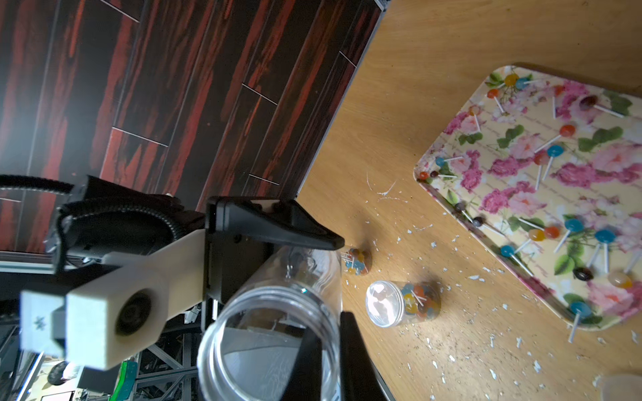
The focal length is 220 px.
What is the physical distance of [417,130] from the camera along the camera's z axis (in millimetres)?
464

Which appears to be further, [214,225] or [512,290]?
[512,290]

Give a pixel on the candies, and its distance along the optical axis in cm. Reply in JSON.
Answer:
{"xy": [552, 153], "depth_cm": 29.2}

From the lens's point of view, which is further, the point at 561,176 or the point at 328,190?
the point at 328,190

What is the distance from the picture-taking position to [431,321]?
1.179 feet

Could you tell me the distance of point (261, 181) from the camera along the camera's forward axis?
0.769m

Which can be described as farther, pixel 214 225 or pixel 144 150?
pixel 144 150

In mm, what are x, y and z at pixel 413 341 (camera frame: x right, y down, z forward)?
(146, 222, 373)

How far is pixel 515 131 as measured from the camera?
1.080 feet

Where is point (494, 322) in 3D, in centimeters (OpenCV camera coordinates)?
(22.5, 15.5, 30.0)

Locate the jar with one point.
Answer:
(270,329)

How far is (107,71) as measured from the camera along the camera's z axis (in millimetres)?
487

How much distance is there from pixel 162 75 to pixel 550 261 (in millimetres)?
789

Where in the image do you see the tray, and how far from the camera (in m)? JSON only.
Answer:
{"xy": [427, 183], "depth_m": 0.414}

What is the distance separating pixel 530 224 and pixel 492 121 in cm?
16.1

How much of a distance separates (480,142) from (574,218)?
0.151 meters

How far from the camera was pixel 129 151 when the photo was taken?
22.20 inches

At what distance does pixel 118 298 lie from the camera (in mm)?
93

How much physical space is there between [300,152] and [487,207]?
587 millimetres

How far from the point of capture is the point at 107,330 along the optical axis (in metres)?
0.090
